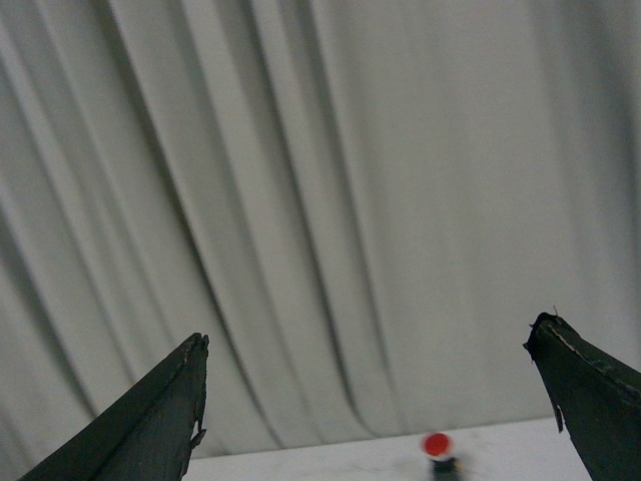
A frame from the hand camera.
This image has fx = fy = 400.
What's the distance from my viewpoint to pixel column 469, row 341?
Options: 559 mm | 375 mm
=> 559 mm
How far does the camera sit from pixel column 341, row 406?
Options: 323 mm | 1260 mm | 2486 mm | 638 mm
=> 638 mm
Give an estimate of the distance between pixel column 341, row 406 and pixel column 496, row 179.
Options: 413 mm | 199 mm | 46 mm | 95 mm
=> 413 mm
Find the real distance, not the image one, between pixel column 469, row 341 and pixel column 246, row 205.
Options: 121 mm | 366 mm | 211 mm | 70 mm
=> 366 mm
